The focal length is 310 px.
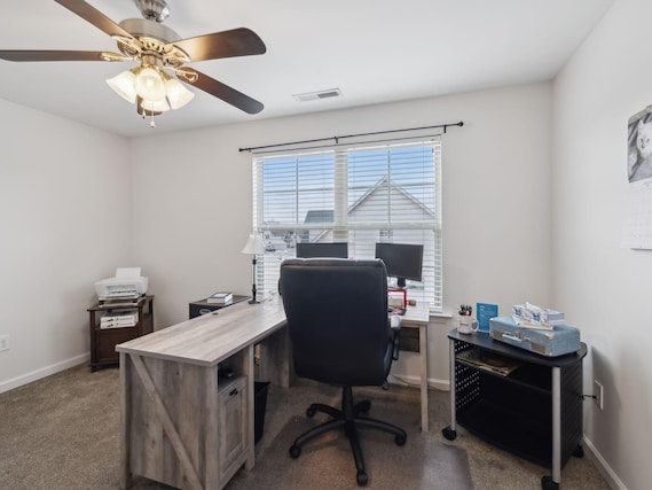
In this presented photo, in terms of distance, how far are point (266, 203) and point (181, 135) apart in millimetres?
1310

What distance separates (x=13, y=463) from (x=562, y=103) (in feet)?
13.8

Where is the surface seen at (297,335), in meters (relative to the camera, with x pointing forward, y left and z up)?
(1.74, 0.16, -0.51)

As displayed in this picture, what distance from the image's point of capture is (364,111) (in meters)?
2.89

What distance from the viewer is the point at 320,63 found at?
2173mm

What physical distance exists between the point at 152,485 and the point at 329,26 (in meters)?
2.69

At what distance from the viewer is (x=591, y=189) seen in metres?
1.86

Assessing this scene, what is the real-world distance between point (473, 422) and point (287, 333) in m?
1.47

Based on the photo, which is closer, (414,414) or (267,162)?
(414,414)

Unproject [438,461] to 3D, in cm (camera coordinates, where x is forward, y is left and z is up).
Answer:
(182, -65, -125)

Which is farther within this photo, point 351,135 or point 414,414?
point 351,135

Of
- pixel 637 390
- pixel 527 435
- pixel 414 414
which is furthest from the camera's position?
pixel 414 414

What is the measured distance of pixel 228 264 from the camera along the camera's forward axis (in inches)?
132

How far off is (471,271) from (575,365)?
995 mm

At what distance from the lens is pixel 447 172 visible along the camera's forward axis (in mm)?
2671

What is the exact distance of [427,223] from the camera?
2758 millimetres

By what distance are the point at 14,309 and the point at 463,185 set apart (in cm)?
405

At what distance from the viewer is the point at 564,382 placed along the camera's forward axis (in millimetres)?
1667

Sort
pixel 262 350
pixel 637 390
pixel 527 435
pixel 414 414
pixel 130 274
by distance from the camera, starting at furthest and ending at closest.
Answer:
pixel 130 274 → pixel 262 350 → pixel 414 414 → pixel 527 435 → pixel 637 390

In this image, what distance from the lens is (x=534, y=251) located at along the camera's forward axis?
2.47m

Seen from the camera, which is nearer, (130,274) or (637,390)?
(637,390)

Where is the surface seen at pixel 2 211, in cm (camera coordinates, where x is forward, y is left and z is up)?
(261, 277, 28)

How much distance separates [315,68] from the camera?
223cm
